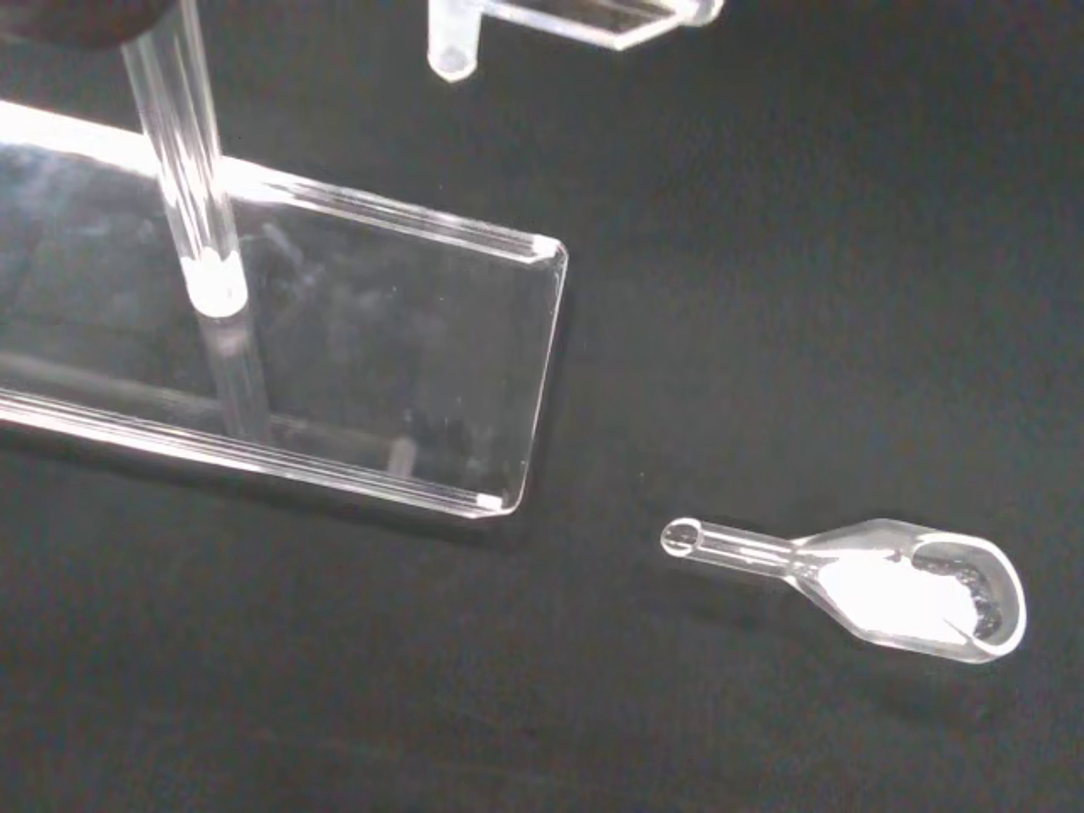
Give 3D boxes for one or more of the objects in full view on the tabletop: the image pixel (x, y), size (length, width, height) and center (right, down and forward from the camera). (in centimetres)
clear plastic scoop: [891, 583], [10.3, 3.2, 1.8], [8.8, 5.0, 30.2] cm

